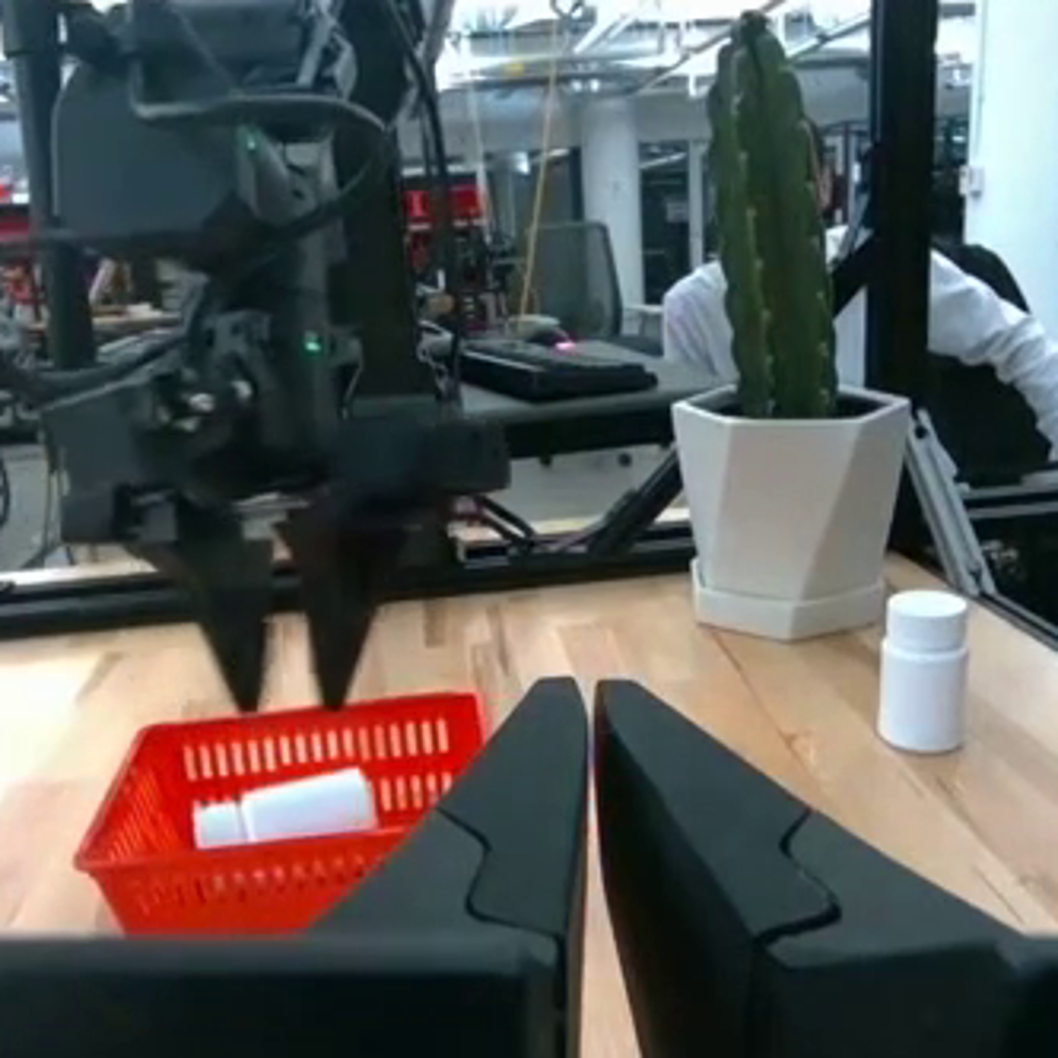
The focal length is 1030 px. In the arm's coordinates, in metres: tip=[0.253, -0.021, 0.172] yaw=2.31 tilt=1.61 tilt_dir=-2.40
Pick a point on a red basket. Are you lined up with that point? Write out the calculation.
Red basket: pixel (255, 888)
Going straight down, the gripper lands: below the picture
Gap right in the picture ≈ -0.106 m
Gap up in the picture ≈ 0.204 m
Picture right, in the arm's axes = (cos(yaw), sin(yaw)) = (cos(2.31), sin(2.31)) = (-0.674, 0.739)
Picture up, in the arm's axes = (-sin(yaw), cos(yaw)) = (-0.739, -0.674)
Move = gap right × picture right + gap up × picture up = -0.106 × (-0.674, 0.739) + 0.204 × (-0.739, -0.674) = (-0.079, -0.216) m
New position = tip + move = (0.253, -0.021) + (-0.079, -0.216) = (0.174, -0.237) m
Distance to move = √((-0.079)² + (-0.216)²) = 0.230 m
Lined up (within 0.02 m)? 0.230 ≥ 0.02, so no
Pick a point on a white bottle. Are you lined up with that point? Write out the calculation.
White bottle: pixel (926, 614)
Going straight down, the gripper lands: below the picture
Gap right in the picture ≈ 0.179 m
Gap up in the picture ≈ 0.349 m
Picture right, in the arm's axes = (cos(yaw), sin(yaw)) = (cos(2.31), sin(2.31)) = (-0.674, 0.739)
Picture up, in the arm's axes = (-sin(yaw), cos(yaw)) = (-0.739, -0.674)
Move = gap right × picture right + gap up × picture up = 0.179 × (-0.674, 0.739) + 0.349 × (-0.739, -0.674) = (-0.379, -0.103) m
New position = tip + move = (0.253, -0.021) + (-0.379, -0.103) = (-0.126, -0.124) m
Distance to move = √((-0.379)² + (-0.103)²) = 0.393 m
Lined up (within 0.02 m)? 0.393 ≥ 0.02, so no
